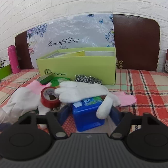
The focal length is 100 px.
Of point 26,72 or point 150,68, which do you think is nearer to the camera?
point 150,68

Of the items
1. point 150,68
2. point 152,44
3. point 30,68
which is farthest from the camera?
point 30,68

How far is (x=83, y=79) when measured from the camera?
255 mm

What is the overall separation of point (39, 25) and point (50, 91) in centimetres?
42.3

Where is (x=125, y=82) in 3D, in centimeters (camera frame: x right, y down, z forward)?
(13.4, -0.5, 28.8)

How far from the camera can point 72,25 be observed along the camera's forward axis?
0.37 m

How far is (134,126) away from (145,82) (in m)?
0.19

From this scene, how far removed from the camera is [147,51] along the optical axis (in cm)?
32.9

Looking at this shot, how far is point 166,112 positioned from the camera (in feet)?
0.51

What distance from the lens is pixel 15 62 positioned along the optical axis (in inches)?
20.21

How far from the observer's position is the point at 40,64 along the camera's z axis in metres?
0.32

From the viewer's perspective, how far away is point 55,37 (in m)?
0.42

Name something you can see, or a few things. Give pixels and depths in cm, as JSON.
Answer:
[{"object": "white glove", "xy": [83, 93], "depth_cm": 15.0}, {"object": "steel scourer", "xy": [88, 78], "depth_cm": 25.5}, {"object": "open lime-green box", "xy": [78, 64], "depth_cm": 27.5}, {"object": "blue box", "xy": [87, 113], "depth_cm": 12.9}, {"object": "red tape roll", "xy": [49, 98], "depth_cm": 19.3}, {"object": "pink bottle", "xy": [13, 59], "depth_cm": 49.8}]

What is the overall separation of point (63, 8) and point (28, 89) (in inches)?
16.33

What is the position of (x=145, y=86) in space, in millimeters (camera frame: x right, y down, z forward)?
(190, 8, 253)

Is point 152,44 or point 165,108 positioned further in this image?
point 152,44

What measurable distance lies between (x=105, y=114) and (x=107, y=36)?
1.116 ft

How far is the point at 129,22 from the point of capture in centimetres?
29.9
